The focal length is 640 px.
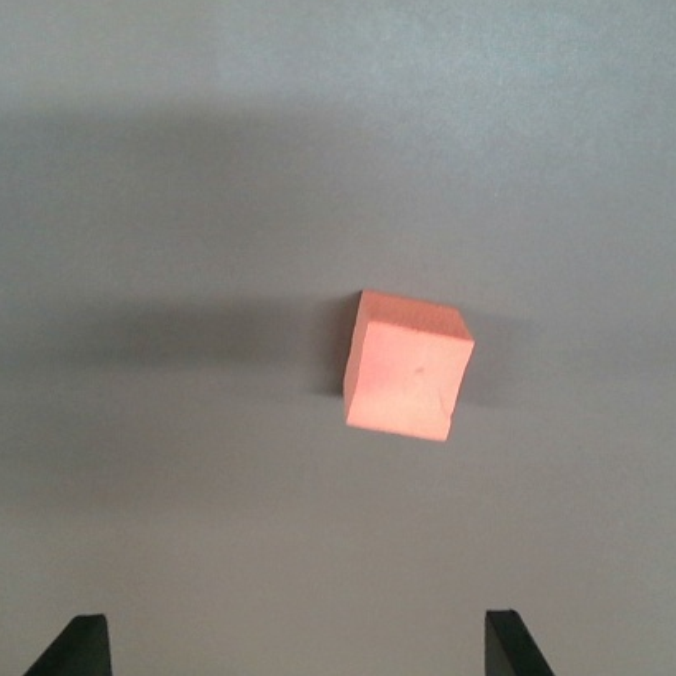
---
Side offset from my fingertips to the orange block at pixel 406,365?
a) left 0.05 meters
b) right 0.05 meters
b
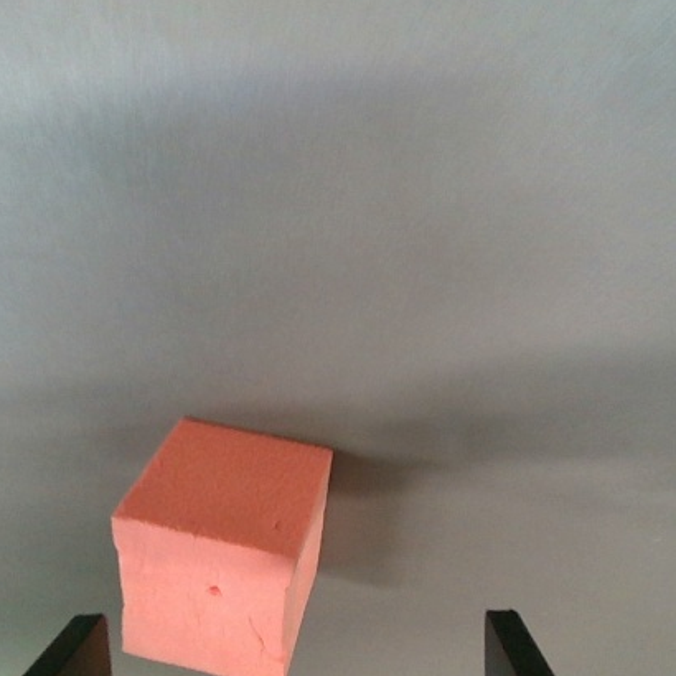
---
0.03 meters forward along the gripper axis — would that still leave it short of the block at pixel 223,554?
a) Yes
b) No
b
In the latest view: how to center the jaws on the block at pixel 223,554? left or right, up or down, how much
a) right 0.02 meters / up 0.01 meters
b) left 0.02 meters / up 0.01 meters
b
